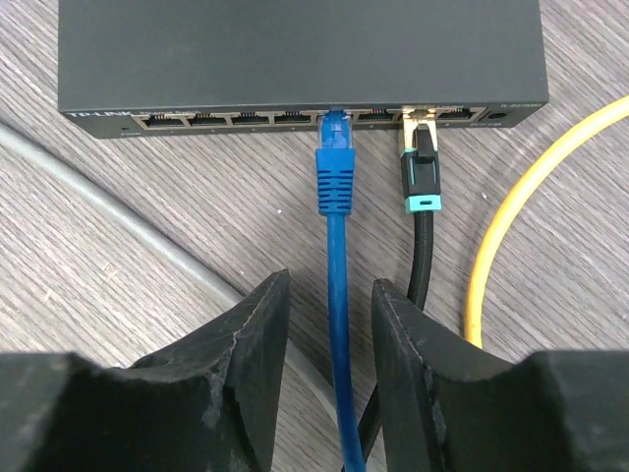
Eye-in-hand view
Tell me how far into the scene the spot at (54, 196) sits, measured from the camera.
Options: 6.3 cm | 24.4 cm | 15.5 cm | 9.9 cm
15.5 cm
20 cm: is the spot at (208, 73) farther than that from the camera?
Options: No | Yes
No
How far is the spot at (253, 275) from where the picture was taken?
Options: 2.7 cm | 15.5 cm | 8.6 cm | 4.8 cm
15.5 cm
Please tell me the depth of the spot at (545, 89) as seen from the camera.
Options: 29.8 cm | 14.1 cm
14.1 cm
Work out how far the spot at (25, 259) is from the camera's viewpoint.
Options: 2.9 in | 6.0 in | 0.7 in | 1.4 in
6.0 in
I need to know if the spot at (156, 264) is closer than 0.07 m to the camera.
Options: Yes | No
No
